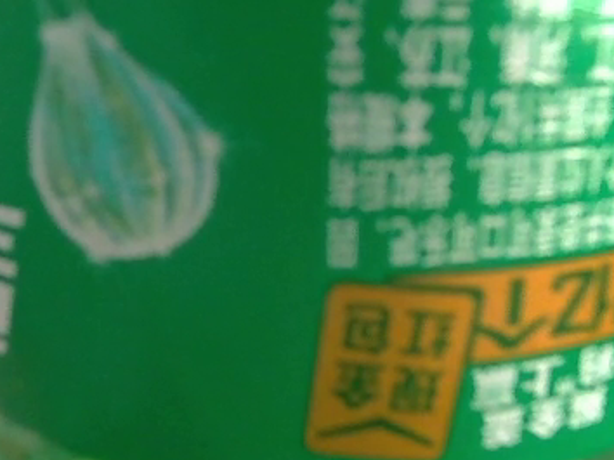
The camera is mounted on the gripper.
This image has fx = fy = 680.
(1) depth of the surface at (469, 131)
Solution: about 5.1 cm
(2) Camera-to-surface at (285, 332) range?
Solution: about 5.5 cm
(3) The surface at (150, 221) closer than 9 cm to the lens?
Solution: yes
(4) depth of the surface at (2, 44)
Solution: about 5.4 cm
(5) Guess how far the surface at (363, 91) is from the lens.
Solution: about 5.0 cm
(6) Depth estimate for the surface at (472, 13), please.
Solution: about 4.9 cm
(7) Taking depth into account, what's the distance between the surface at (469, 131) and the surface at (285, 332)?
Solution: about 2.1 cm
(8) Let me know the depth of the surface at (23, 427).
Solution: about 6.4 cm
